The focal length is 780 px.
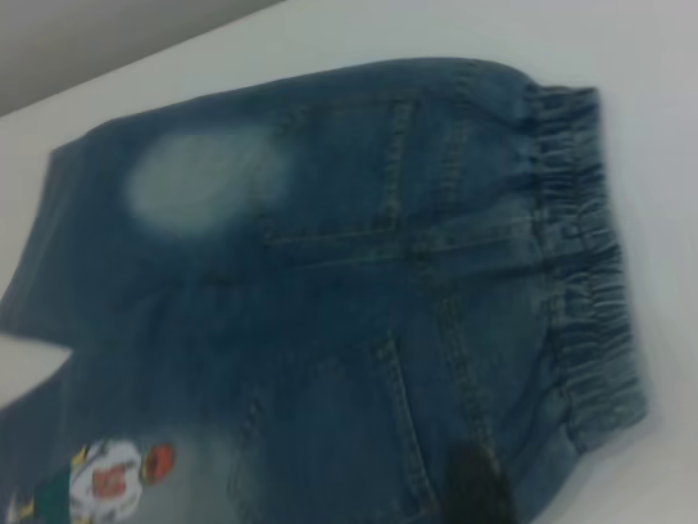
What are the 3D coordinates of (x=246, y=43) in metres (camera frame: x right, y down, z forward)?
(-0.087, -0.187, 0.674)

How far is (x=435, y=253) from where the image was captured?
0.493 m

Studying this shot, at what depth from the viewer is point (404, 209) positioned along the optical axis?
20.34 inches

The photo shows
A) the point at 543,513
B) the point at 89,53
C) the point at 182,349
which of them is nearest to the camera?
the point at 543,513

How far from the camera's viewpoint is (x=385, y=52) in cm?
59.8

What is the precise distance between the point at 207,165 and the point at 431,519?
1.108 ft

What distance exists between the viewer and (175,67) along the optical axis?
2.310 feet

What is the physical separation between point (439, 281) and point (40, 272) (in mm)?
370

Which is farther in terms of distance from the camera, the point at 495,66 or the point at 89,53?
the point at 89,53

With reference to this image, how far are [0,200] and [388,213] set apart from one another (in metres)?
0.416

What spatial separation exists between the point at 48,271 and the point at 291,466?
0.311 m

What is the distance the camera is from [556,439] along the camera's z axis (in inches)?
16.45

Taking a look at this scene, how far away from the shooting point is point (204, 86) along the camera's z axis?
674 mm

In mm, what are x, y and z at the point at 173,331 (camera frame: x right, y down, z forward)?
(-128, 51, 570)

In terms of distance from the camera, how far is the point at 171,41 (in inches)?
30.79

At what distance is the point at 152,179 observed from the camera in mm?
654

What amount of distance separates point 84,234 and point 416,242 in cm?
31.3

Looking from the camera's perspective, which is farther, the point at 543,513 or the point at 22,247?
the point at 22,247

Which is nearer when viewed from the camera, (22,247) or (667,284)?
(667,284)

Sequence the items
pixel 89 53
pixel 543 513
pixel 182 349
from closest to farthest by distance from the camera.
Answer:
pixel 543 513
pixel 182 349
pixel 89 53

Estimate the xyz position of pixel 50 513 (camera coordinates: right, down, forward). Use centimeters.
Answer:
(-21.6, 18.2, 56.2)

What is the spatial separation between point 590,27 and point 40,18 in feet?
1.690

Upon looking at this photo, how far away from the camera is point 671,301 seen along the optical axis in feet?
1.400
